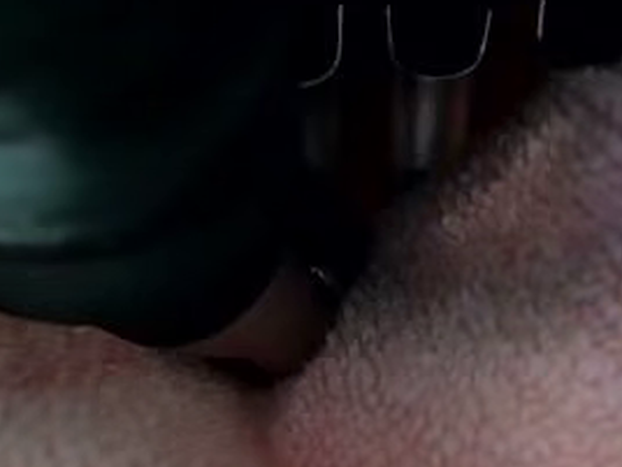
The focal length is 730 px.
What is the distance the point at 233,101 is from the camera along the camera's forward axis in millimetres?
82

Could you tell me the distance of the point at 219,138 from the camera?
0.083 metres

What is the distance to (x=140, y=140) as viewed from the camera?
0.256ft

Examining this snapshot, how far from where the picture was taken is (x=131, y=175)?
0.261 feet

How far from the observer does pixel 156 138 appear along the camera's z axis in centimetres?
7.9
